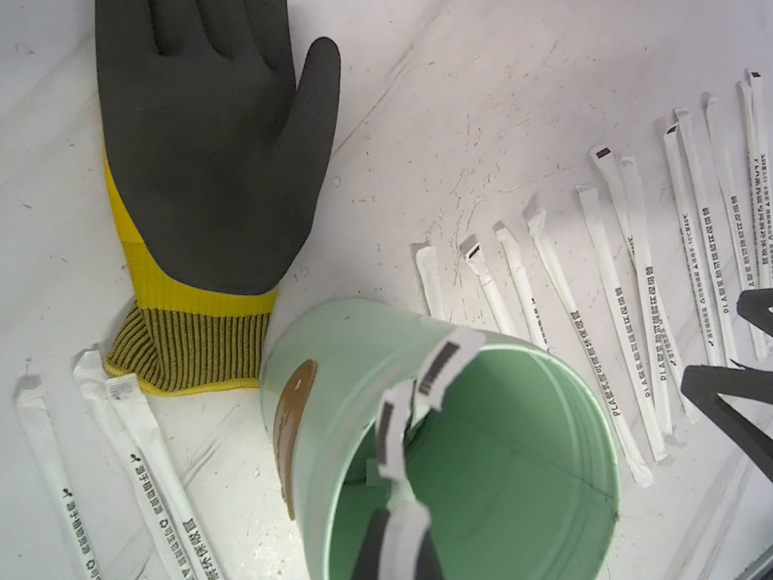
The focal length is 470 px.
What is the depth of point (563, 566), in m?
0.17
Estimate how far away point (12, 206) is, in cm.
22.2
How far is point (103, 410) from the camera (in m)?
0.24
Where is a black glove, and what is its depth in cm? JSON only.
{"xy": [215, 131], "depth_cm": 23.9}
